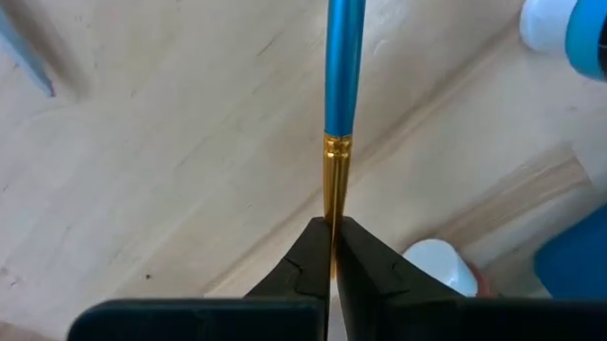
**Question:** How far is point (598, 162) from where the picture was taken? Answer in centimetres.
**Answer:** 13.8 centimeters

**Question:** camera to point (50, 201) distance pls
Answer in centimetres.
**Answer:** 12.6 centimeters

**Question:** which of point (422, 285) and point (510, 88) does the camera see from farther away
**Answer:** Point (510, 88)

**Question:** Range to point (447, 16)? Answer in centimetres.
**Answer:** 10.4 centimeters

**Question:** What distance is point (216, 203) from the camera at? Answer in centimetres.
**Answer:** 13.3 centimeters

**Question:** Distance, point (50, 201) to point (315, 255)? Answer in centimetres.
**Answer:** 11.5 centimeters

**Question:** Between point (447, 16) and point (510, 88), what's the distance? Answer in centimetres.
**Answer:** 3.9 centimeters

**Question:** Compute the norm of the vector from point (598, 162) to point (422, 285). Answer in centimetres.
**Answer:** 13.2 centimeters

